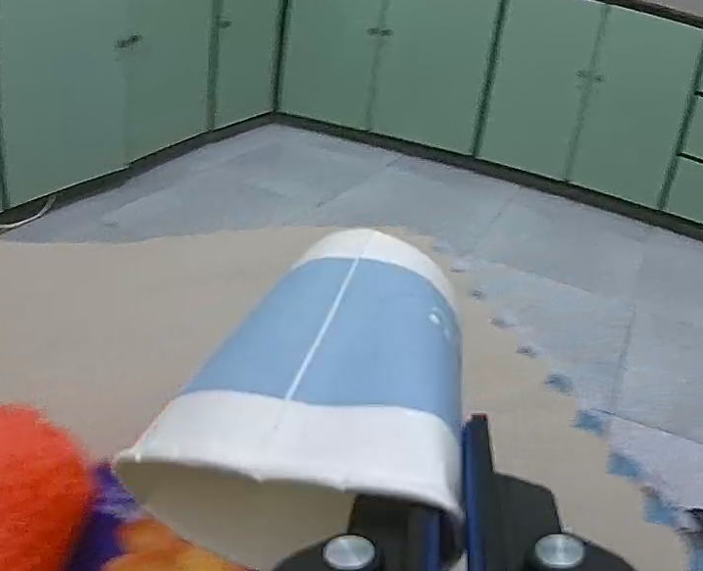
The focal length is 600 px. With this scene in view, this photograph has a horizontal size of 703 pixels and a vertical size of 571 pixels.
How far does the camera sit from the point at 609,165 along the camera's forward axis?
2.050m

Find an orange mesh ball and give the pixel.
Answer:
(9,510)

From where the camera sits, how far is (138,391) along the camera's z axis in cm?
33.0

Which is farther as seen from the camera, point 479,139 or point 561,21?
point 479,139

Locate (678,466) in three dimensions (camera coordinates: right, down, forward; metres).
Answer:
(0.610, 0.348, 0.986)

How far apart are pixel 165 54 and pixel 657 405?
1.876 metres

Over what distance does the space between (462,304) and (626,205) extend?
1.924 m

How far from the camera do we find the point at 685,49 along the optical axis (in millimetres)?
1733

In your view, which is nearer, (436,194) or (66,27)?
(66,27)

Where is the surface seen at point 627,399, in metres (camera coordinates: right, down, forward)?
(0.576, 0.244, 1.162)

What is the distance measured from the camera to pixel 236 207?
185.6 cm

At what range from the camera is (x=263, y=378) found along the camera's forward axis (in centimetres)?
11.4

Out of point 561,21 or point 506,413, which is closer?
point 506,413

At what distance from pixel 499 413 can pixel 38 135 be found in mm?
1731

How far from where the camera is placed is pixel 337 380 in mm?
113

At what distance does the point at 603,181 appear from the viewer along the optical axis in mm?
2088

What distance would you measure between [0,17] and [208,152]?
1.074 meters

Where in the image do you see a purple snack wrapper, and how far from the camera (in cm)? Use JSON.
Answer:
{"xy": [136, 559], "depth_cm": 19.1}

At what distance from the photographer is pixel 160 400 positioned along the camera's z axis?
326mm
